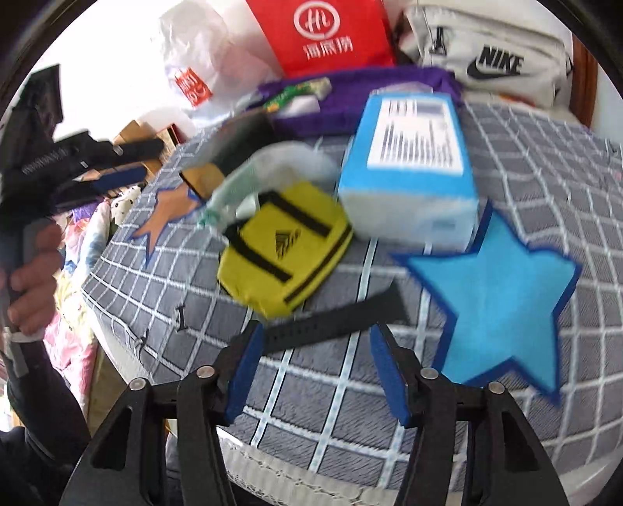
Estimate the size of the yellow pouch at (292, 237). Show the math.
True size ≈ 10.4 cm
Edge pixels: (233, 298), (331, 198)
Size in pixels = sqrt((331 - 233)^2 + (298 - 198)^2) = 140 px
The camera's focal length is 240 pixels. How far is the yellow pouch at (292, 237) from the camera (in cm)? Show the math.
Distance = focal length * true size / size in pixels = 240 * 10.4 / 140 = 17.8 cm
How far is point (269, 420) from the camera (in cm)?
13.5
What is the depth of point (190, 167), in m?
0.232
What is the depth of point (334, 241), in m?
0.178
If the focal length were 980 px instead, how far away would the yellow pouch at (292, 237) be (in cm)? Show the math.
Distance = focal length * true size / size in pixels = 980 * 10.4 / 140 = 72.8 cm
